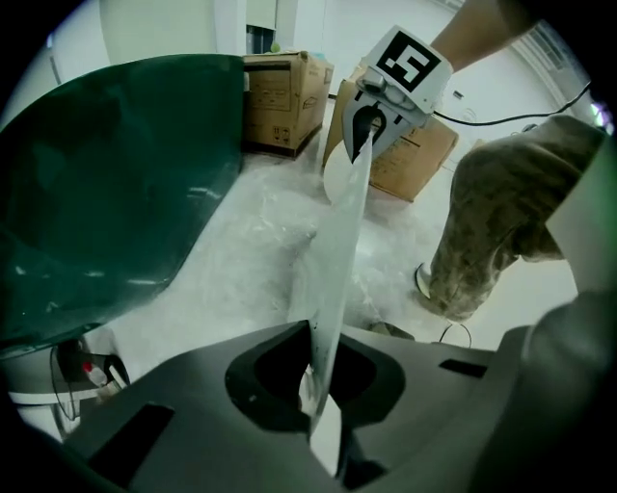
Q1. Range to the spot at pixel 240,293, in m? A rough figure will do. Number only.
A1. 0.45

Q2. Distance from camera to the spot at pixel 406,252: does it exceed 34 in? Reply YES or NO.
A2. NO

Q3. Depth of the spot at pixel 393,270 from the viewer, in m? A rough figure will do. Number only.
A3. 0.57

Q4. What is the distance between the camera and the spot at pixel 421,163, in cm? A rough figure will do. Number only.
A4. 59

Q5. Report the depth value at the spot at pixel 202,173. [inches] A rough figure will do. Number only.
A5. 16

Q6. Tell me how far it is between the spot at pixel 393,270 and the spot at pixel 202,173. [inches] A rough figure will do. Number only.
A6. 33

